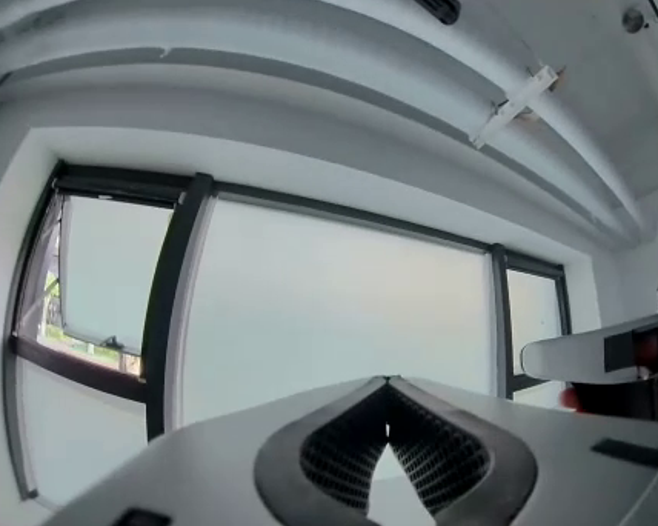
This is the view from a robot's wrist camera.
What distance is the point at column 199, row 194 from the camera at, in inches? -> ~36.9 inches
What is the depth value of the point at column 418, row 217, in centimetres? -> ~106.3 centimetres
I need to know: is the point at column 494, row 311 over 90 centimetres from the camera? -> yep
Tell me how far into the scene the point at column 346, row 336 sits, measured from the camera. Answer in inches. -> ~39.1 inches
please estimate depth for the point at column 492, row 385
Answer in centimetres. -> ~103.2 centimetres
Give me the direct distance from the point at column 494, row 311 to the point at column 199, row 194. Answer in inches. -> ~64.1 inches
